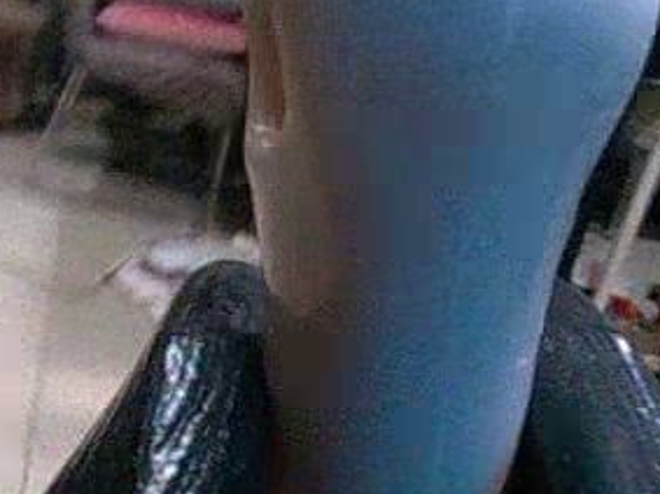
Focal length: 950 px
Q: What's the depth of the broom handle at (434, 129) in this frame?
A: ~57 mm
Q: Could you estimate how far pixel (474, 448) is from the camera?
A: ~66 mm
Q: 100 mm — is pixel (192, 360) closer than that to the camera? True or false?
A: true
Q: Give the depth of pixel (255, 408) relative to the camera.
A: ~65 mm
Q: camera to pixel (588, 471) distance pls
A: ~65 mm
